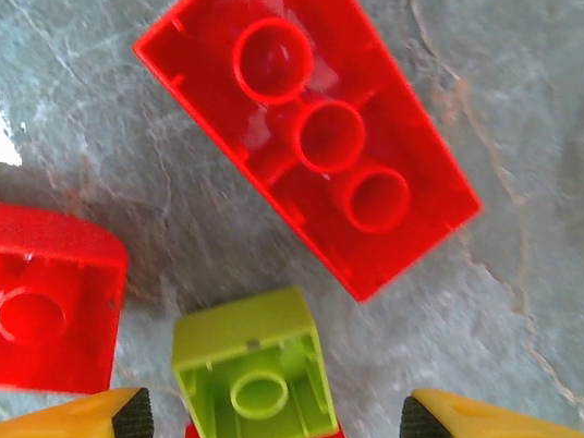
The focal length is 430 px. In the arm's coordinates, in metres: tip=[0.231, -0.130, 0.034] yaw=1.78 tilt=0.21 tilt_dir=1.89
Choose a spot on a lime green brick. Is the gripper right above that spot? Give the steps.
Lime green brick: at (247, 361)
Going straight down, the gripper lands at: (271, 392)
Offset right in the image ≈ -0.004 m
Offset up in the image ≈ 0.007 m
Image right, in the arm's axes = (cos(yaw), sin(yaw)) = (cos(1.78), sin(1.78)) = (-0.208, 0.978)
Image up, in the arm's axes = (-sin(yaw), cos(yaw)) = (-0.978, -0.208)
Move = offset right × image right + offset up × image up = -0.004 × (-0.208, 0.978) + 0.007 × (-0.978, -0.208) = (-0.006, -0.005) m
Goal = tip + move = (0.231, -0.130) + (-0.006, -0.005) = (0.225, -0.135) m
Length of the move = √((-0.006)² + (-0.005)²) = 0.008 m
Lined up (within 0.02 m)? 0.008 < 0.02, so yes
